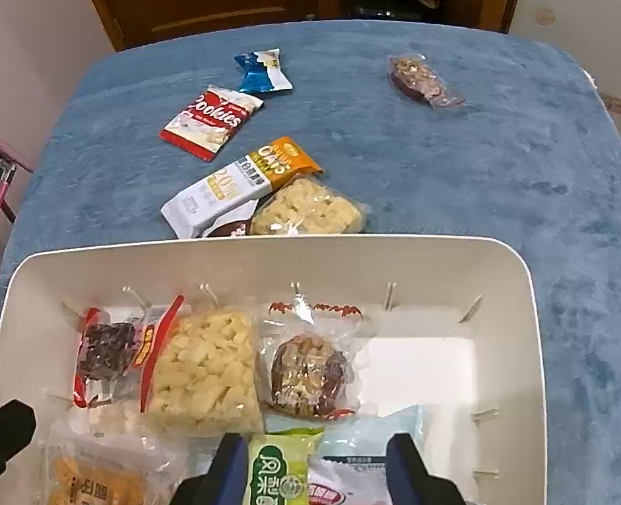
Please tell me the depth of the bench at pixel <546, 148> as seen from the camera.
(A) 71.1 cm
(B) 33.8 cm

B

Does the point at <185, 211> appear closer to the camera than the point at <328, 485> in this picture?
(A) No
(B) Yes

A

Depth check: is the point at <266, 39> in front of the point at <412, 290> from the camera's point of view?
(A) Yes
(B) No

B

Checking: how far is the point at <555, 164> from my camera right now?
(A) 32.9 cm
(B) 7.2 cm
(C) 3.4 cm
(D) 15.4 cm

A

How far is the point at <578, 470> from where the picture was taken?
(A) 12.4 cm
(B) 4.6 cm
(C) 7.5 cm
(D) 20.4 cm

D

